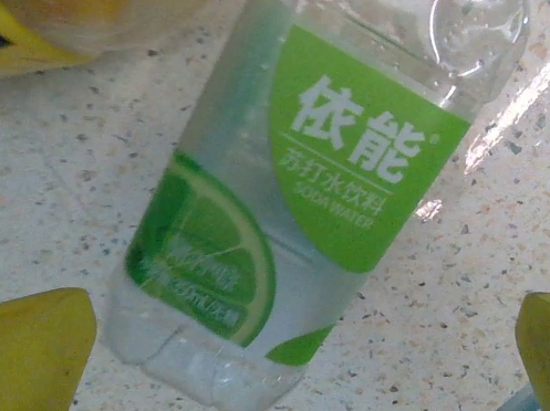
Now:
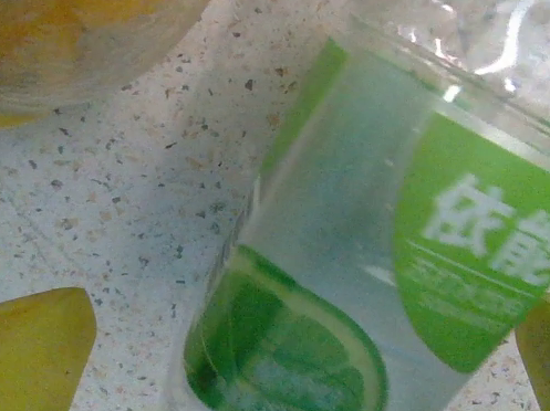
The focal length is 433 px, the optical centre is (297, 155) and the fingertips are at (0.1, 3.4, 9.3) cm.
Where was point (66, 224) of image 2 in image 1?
[86, 176]
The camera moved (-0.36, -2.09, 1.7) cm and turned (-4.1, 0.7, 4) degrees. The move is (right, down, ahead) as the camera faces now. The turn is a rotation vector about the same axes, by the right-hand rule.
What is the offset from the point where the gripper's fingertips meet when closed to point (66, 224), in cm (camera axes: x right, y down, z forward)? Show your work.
Match in image 1: (86, 176)
Lens distortion: small
Without the rotation = (86, 176) rotated by (4.1, -0.7, -4) degrees = (81, 160)
Parallax in y = 160 − 224 = -64 px
Pixels from centre = 160 − 155 = 5 px
Depth = (focal length × move down − pixels from centre × move ahead) ÷ parallax = (433 × (-2.09) − 5 × 1.7) ÷ (-64) = (-904.97 − 8.5) ÷ (-64) = -913.47 ÷ (-64) = 14.3 cm
Right of the camera = (x − centre x) × depth ÷ focal length = (66 − 297) × 14.3 ÷ 433 = -7.6 cm
Down from the camera = (y − centre y) × depth ÷ focal length = (224 − 155) × 14.3 ÷ 433 = 2.3 cm
From the fingertips = (right, down, depth) − fingertips = (-7.6, 2.3, 14.3) − (0.1, 3.4, 9.3) = (-7.7, -1.1, 5.0) cm
Between the fingers? no
